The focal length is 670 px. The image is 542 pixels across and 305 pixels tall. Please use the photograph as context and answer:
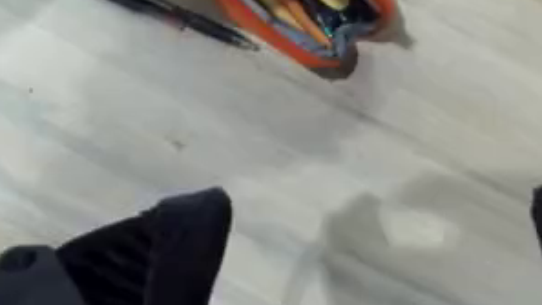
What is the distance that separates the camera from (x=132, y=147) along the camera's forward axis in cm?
50.3

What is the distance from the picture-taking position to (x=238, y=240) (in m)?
0.488

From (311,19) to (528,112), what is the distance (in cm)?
16.7

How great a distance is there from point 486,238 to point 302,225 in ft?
0.434

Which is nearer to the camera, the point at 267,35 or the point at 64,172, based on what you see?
the point at 267,35

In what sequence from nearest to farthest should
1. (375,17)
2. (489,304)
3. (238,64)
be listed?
1. (375,17)
2. (489,304)
3. (238,64)

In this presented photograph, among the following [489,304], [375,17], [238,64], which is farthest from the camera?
[238,64]

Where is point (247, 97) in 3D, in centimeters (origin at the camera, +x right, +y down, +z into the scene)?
(-1.6, -3.9, 49.0)

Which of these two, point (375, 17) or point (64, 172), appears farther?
point (64, 172)

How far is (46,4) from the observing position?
1.692ft

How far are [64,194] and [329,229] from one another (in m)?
0.192

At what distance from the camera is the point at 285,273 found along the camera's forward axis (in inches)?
18.99

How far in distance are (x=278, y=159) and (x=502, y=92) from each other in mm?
168

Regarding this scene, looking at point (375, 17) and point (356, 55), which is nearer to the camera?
point (375, 17)

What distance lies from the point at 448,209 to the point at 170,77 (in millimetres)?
221

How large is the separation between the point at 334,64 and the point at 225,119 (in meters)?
0.096

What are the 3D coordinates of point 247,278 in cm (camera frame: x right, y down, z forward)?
(-1.6, 9.0, 48.7)

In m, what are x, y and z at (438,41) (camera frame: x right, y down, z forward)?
(0.120, -0.080, 0.467)

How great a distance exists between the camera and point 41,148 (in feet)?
1.685

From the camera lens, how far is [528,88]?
0.456 metres

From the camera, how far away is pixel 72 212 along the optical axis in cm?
50.9

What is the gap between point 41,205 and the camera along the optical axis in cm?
51.3

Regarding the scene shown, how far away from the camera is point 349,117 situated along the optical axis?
47.7 cm
